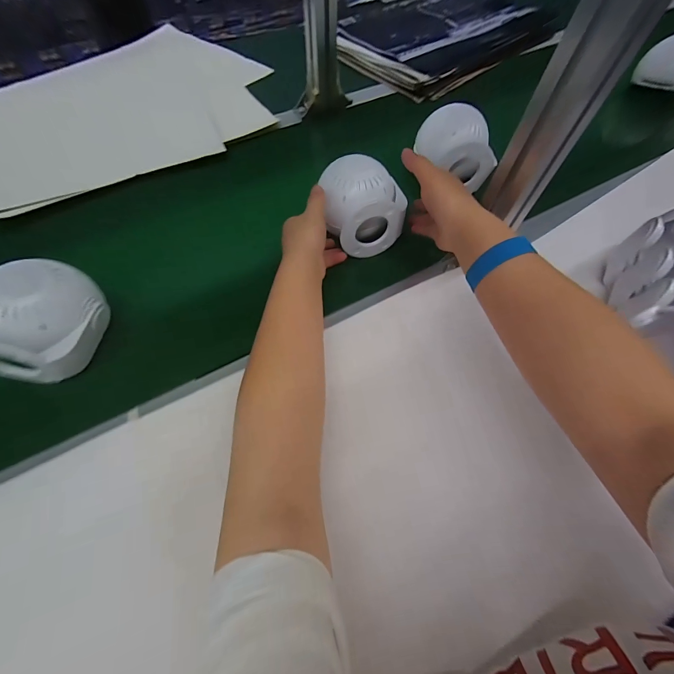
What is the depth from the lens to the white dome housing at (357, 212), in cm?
41.9
